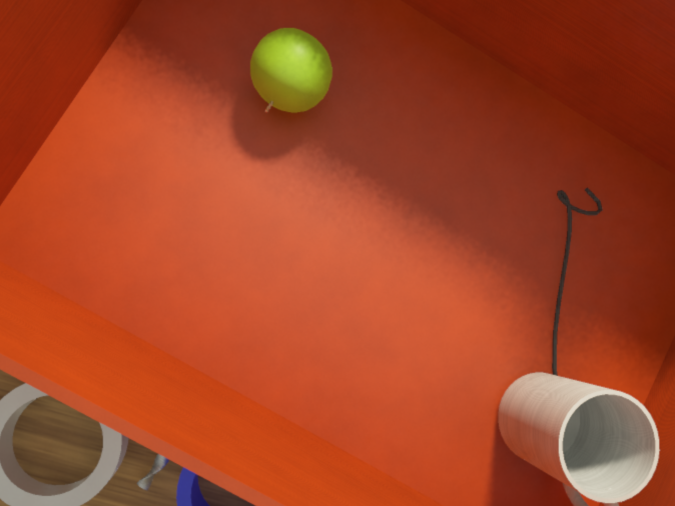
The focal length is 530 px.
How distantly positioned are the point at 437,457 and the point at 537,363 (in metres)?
0.127

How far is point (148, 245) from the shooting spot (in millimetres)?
455

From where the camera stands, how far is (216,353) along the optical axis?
0.456 metres

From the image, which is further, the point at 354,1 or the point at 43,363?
the point at 354,1

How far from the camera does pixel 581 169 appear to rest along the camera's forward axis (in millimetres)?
523

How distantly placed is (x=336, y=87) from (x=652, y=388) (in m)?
0.413

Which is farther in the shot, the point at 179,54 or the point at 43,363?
the point at 179,54

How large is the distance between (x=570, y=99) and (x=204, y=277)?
1.252ft

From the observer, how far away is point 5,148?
403mm

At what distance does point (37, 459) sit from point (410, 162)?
1.326 ft

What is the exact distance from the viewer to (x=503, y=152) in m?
0.512

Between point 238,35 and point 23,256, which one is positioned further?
point 238,35

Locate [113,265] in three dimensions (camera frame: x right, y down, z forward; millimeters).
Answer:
(-189, 11, 449)

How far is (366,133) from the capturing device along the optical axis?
0.493 m

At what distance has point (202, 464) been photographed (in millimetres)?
241

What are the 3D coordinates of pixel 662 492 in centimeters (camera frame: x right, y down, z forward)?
(26.7, 19.7, 44.2)

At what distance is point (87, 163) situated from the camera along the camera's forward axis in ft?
1.488
